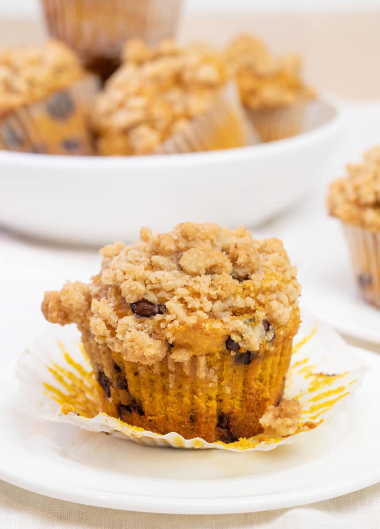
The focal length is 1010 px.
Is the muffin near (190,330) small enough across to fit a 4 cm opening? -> no
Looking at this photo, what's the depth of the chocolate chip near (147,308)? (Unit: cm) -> 33.1 cm or so.
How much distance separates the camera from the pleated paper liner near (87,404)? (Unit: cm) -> I'd estimate 36.7 cm.
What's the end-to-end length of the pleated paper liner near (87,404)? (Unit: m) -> That's around 0.123 m.
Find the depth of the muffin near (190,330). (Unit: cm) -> Somewhere near 32.5 cm.
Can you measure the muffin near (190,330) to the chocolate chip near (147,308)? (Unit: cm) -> My estimate is 1.7 cm.
